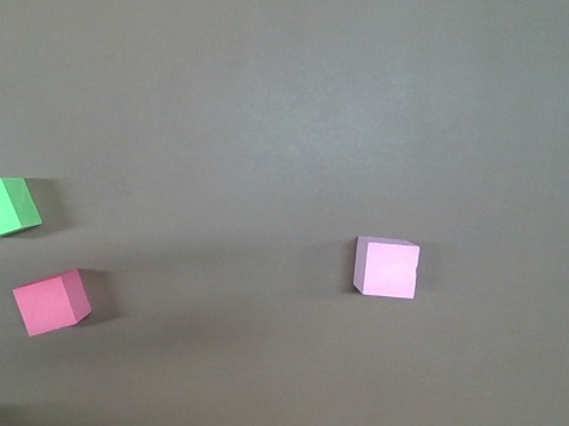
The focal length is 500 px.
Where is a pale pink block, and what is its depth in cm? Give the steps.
Location: (387, 263)
Edge pixels: (383, 295), (389, 239)
Size in pixels = sqrt((389 - 383)^2 + (295 - 239)^2) = 56 px
Physical size: about 6.4 cm
Distance = focal length * physical size / size in pixels = 500 * 6.4 / 56 = 57.1 cm
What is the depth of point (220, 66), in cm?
59.5
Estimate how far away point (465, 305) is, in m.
0.640
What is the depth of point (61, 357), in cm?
65.9
